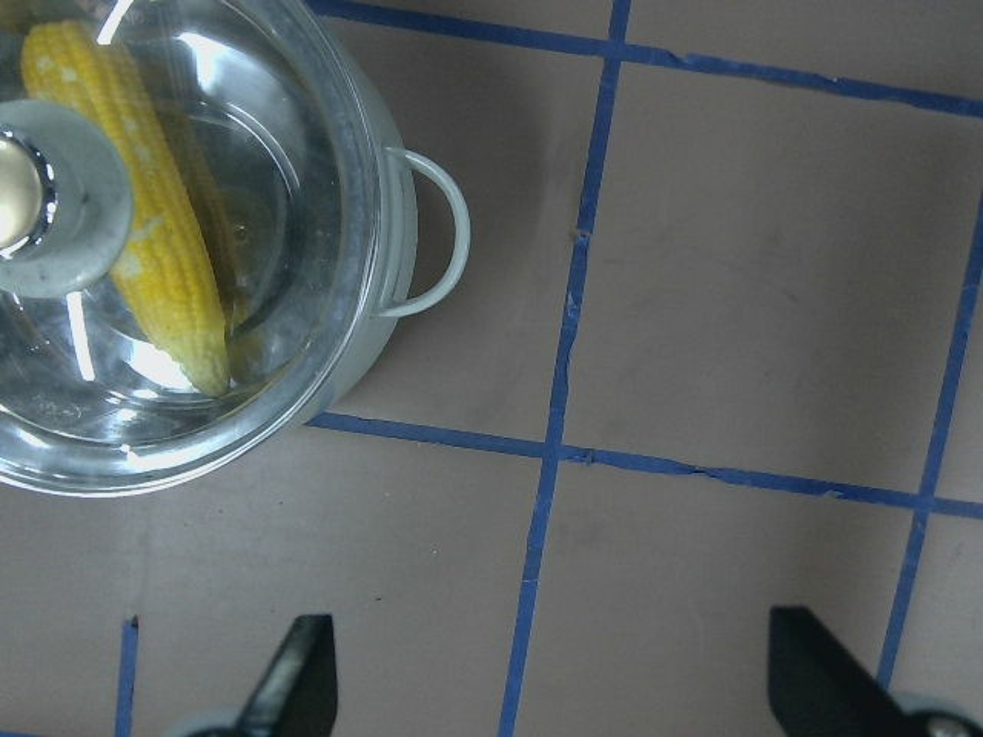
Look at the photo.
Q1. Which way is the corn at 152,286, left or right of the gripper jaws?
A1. left

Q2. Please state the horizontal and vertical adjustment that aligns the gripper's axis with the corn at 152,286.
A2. 17.2 centimeters to the left and 8.1 centimeters up

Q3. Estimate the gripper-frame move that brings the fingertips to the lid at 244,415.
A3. 11.9 centimeters to the left, 2.5 centimeters up and 14.6 centimeters forward

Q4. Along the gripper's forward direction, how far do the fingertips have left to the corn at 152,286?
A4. ~18.0 centimeters

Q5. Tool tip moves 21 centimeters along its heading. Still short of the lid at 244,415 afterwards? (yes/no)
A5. no

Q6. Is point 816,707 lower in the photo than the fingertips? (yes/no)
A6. yes

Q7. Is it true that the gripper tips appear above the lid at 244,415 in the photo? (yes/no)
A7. no

